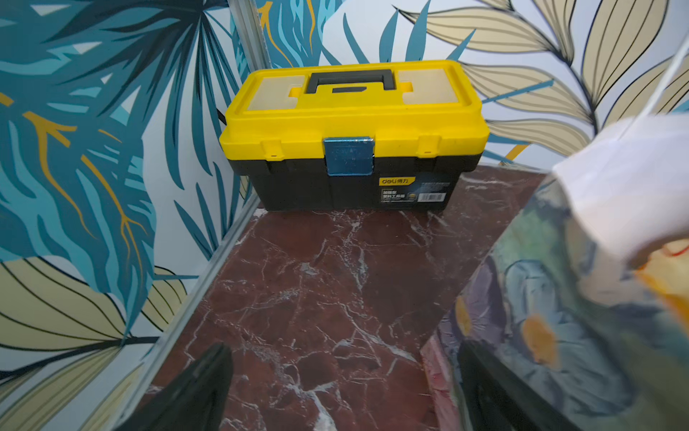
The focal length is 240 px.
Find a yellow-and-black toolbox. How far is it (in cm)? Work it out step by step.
Pixel: (350, 126)
Edge pixels: (220, 143), (489, 133)
Span in the image = √((489 − 220)² + (143 − 133)²) = 269 px
Physical span ≈ 34.8 cm
Depth = focal length × physical span / span in the image = 240 × 34.8 / 269 = 31.0 cm
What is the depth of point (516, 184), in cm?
45.9
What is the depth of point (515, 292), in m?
0.125
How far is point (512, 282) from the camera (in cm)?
12.7
